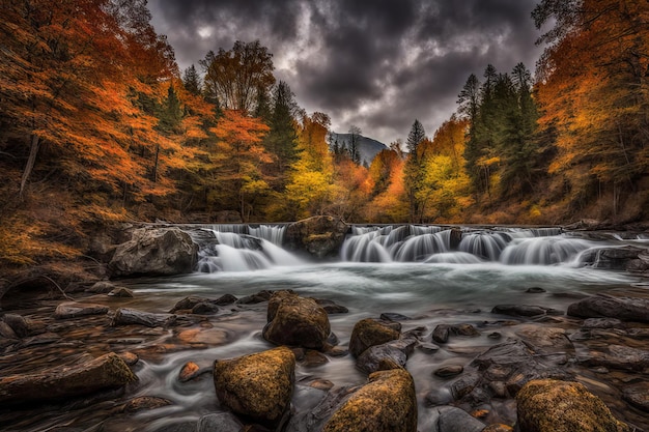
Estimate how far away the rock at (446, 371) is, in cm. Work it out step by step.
Endpoints: (433, 373), (463, 369)
Actual size ≈ 35.0 cm
Apparent size = sqrt((463 - 433)^2 + (373 - 369)^2) = 30 px
Focal length ≈ 300 px
Distance from the camera = focal length * actual size / apparent size = 300 * 35.0 / 30 = 350.0 cm
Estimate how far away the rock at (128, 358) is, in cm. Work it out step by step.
Endpoints: (123, 351), (135, 364)
Actual size ≈ 22.0 cm
Apparent size = sqrt((135 - 123)^2 + (364 - 351)^2) = 18 px
Distance from the camera = focal length * actual size / apparent size = 300 * 22.0 / 18 = 366.7 cm
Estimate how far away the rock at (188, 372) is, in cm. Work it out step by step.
Endpoints: (195, 362), (181, 381)
Actual size ≈ 28.2 cm
Apparent size = sqrt((195 - 181)^2 + (381 - 362)^2) = 24 px
Distance from the camera = focal length * actual size / apparent size = 300 * 28.2 / 24 = 352.5 cm
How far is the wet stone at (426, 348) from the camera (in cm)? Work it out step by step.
Endpoints: (418, 344), (437, 351)
Actual size ≈ 28.1 cm
Apparent size = sqrt((437 - 418)^2 + (351 - 344)^2) = 20 px
Distance from the camera = focal length * actual size / apparent size = 300 * 28.1 / 20 = 421.5 cm
